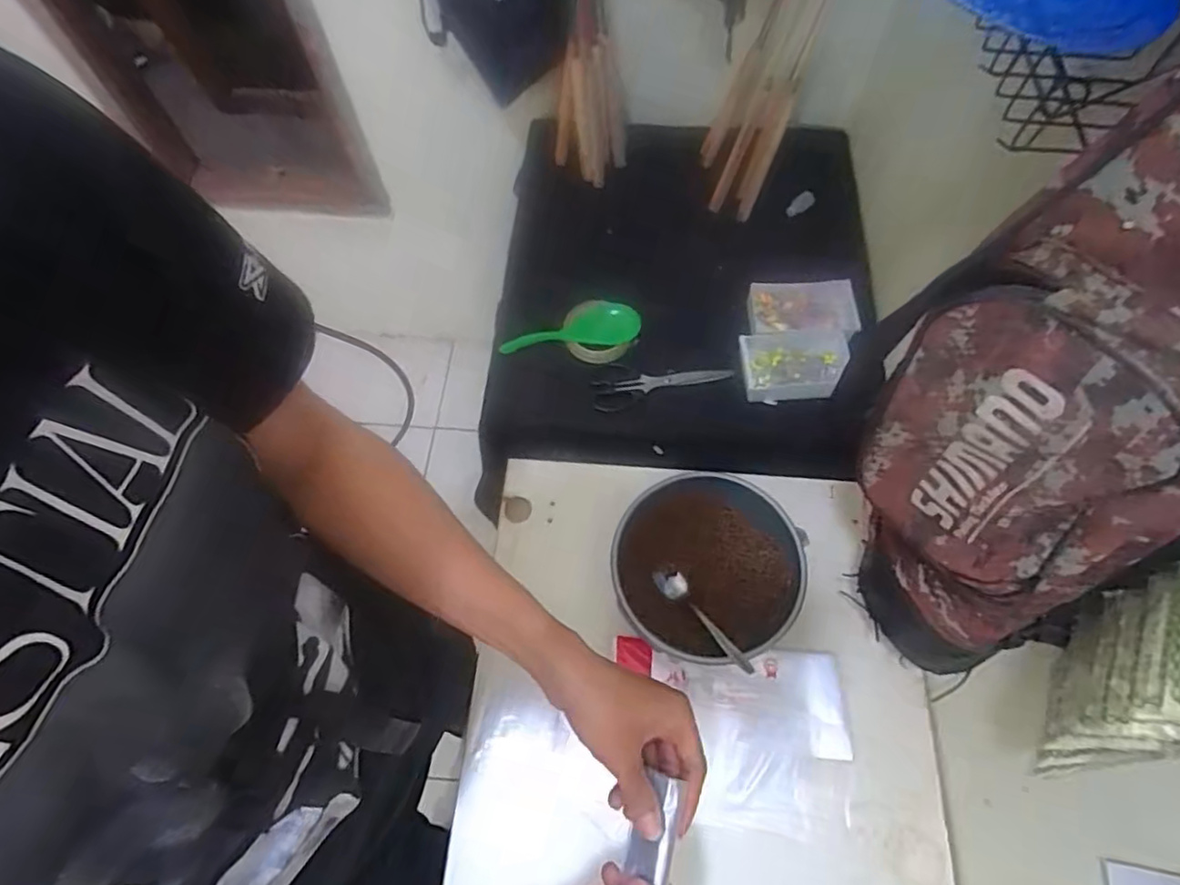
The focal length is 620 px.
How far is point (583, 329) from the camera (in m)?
0.836
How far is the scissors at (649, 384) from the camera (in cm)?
84.1
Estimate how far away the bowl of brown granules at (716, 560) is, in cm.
67.9
